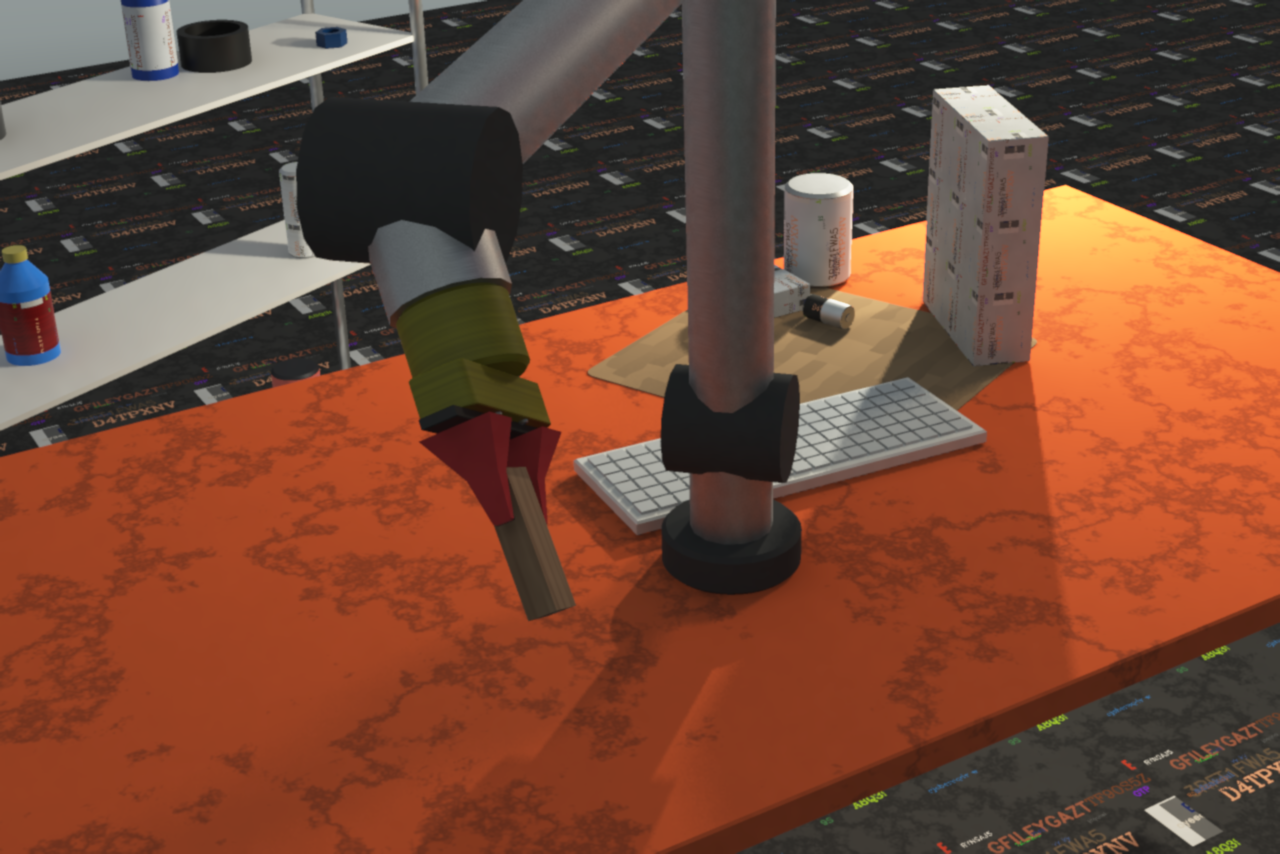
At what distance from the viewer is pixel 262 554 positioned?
1.56 metres

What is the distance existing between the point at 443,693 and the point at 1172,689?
1.70 metres

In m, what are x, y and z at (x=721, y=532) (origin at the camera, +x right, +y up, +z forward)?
(0.065, -0.085, 1.485)

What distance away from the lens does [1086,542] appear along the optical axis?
5.076 ft

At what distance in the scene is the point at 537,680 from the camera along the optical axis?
1387mm

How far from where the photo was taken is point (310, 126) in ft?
3.16

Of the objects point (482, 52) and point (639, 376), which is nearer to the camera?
point (482, 52)

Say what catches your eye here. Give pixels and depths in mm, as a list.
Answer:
- block (532, 552): 927 mm
- keyboard (822, 453): 1660 mm

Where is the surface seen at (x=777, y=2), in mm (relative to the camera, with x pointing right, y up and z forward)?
(477, 1472, 6418)

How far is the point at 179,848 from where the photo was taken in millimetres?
1225

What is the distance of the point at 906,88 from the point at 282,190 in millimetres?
3162

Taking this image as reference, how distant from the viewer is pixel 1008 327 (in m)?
1.84

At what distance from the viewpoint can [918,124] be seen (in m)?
5.19

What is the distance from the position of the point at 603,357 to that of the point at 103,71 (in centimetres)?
440.7

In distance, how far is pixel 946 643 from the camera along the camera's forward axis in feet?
4.66

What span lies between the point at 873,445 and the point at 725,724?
1.373ft

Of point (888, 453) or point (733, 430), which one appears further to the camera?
point (888, 453)

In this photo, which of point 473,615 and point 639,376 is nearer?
point 473,615
